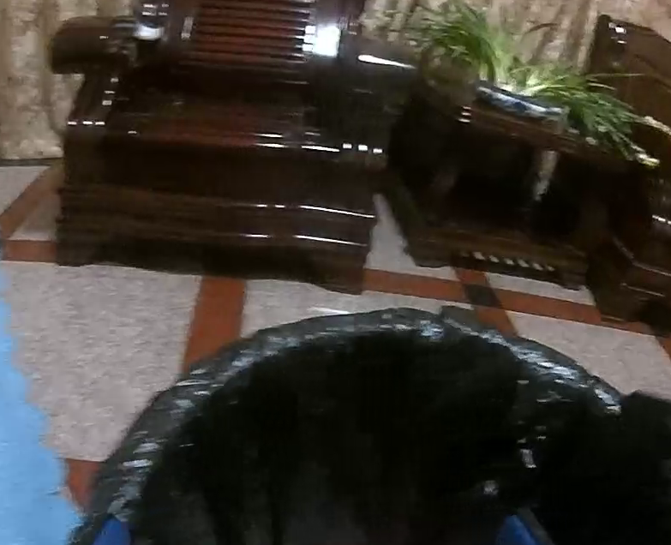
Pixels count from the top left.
How far is the bin seen at (399, 338) to point (167, 309)? Answer: 3.0 ft
Please report the distance between the lens and the bin seen at (399, 338). Answer: 1.0 ft
How much depth separates point (72, 140) from point (126, 5)? Answer: 1.7 ft
